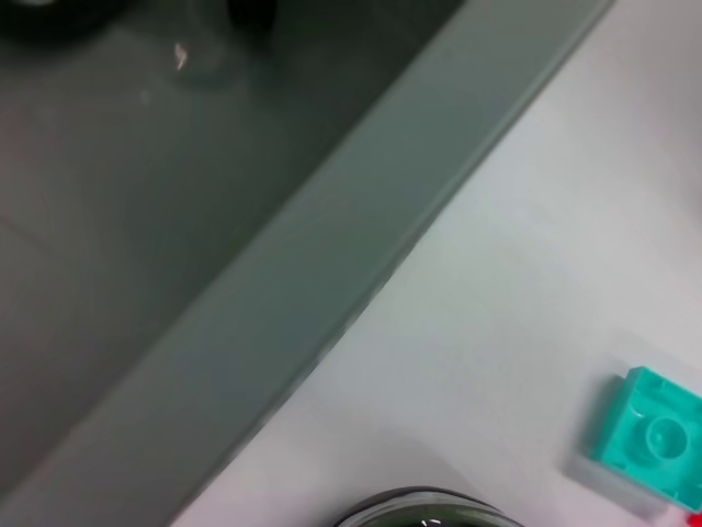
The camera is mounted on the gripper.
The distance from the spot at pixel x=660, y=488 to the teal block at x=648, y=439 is 1.4cm.
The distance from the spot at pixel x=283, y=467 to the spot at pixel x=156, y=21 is 15.3cm.
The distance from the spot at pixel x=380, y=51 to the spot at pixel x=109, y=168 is 9.8cm.
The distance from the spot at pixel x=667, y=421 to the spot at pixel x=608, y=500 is 3.0cm.
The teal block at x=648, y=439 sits 19.8cm from the camera.
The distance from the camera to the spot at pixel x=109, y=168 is 21.7cm.
